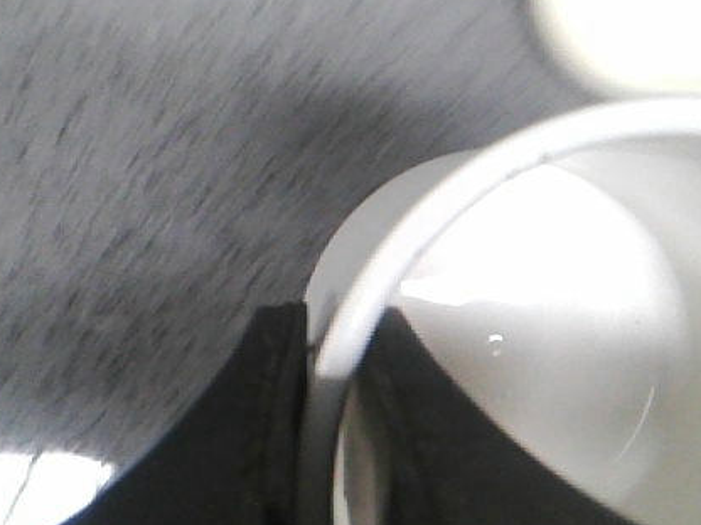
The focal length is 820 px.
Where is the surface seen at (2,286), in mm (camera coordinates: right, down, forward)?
(-92, 6, 218)

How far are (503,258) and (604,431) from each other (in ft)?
0.141

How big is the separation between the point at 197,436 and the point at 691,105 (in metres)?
0.074

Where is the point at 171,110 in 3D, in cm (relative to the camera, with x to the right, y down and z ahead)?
(-5.1, -4.3, 22.9)

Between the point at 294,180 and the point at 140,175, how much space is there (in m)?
0.043

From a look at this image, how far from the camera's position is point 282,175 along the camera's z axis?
235mm

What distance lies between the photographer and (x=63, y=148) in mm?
223

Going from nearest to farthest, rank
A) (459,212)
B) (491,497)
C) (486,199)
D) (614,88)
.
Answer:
(491,497) → (459,212) → (486,199) → (614,88)

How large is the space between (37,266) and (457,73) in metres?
0.132

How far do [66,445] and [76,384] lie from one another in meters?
0.015

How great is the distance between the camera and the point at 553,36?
24.9cm

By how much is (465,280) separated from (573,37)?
0.110 meters

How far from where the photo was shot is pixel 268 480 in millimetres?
77

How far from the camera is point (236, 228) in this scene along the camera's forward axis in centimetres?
23.2

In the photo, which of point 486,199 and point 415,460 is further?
point 486,199

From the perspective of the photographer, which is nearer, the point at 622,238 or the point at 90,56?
the point at 622,238

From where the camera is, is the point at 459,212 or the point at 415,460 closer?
the point at 415,460

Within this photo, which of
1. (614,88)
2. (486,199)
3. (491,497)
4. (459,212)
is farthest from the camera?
(614,88)

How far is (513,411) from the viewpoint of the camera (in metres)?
0.187

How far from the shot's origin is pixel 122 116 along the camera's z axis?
8.90 inches

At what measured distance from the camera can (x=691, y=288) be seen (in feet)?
0.571

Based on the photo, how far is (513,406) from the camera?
187mm

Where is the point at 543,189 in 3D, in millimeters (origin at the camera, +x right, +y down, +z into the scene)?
(41, -16, 177)
